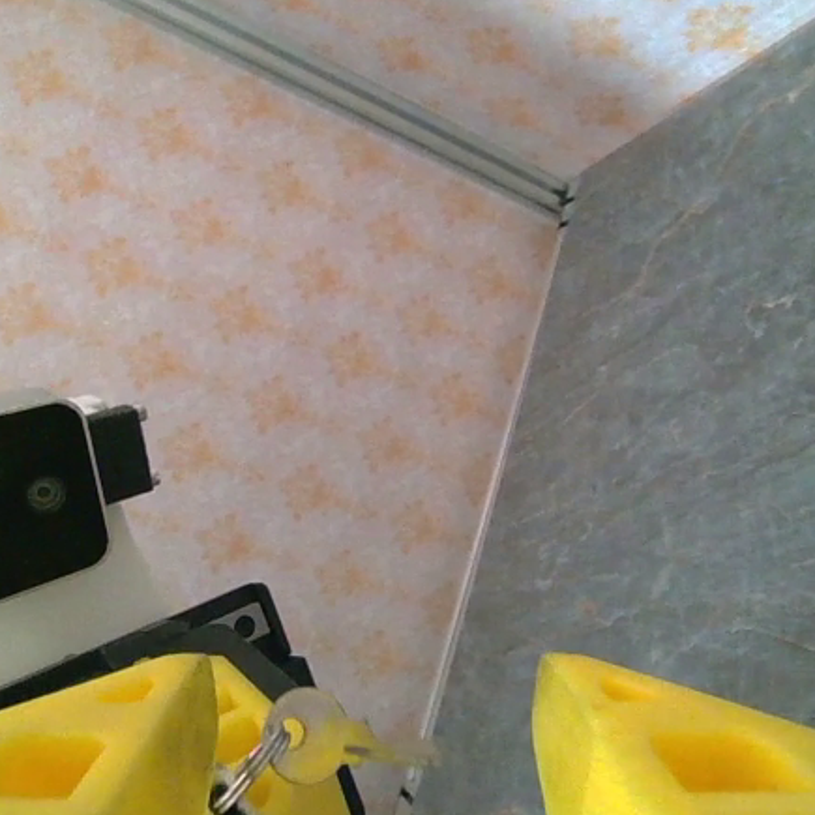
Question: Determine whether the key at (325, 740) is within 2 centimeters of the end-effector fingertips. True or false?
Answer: False.

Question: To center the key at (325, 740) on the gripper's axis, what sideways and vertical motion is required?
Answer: 0.9 centimeters to the left, 3.6 centimeters down.

